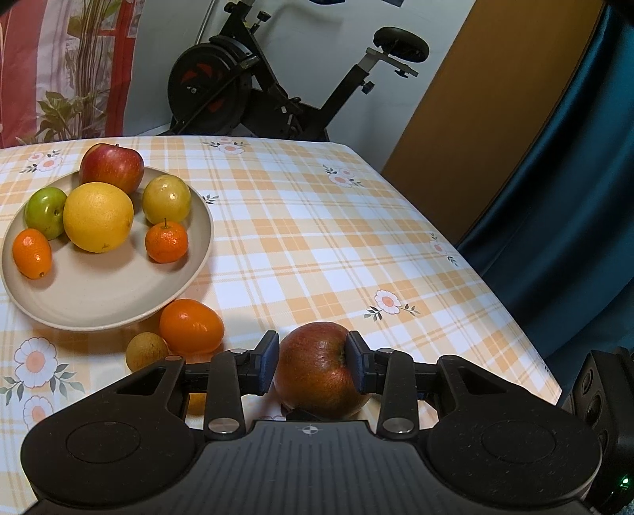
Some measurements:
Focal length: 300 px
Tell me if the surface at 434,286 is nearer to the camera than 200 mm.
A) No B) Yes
A) No
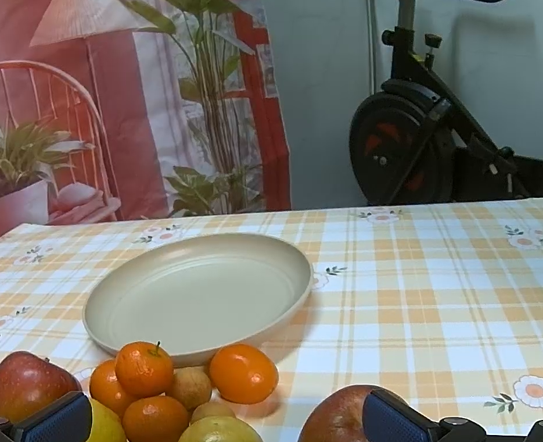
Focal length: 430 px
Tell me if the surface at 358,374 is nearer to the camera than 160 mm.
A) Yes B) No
B) No
